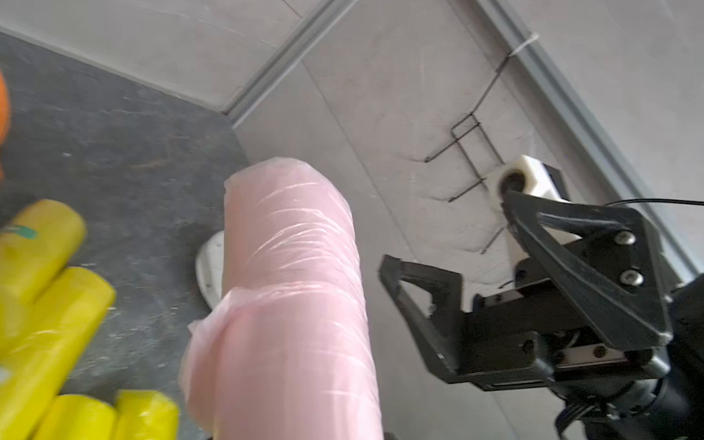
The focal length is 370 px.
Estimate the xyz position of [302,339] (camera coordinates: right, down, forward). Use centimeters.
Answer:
(-1.1, 2.5, 8.0)

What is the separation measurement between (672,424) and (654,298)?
117 millimetres

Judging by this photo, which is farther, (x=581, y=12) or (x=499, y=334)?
(x=581, y=12)

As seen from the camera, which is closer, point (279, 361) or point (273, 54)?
point (279, 361)

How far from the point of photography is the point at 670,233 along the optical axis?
1.824ft

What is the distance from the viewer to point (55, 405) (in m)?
0.23

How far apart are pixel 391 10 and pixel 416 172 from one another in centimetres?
27.2

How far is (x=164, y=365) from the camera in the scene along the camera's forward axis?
0.35 meters

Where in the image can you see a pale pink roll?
(294, 335)

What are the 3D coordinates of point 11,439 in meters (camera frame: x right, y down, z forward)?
(-0.207, 0.125, 0.193)

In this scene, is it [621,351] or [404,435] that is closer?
[621,351]

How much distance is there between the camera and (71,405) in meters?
0.23

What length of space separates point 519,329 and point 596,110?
1.624 feet

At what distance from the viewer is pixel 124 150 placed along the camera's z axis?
46.2cm

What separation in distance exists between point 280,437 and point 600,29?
70.2 cm

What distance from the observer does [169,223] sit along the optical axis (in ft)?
1.51

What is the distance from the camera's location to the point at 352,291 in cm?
10.1

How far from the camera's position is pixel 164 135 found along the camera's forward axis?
1.808 feet
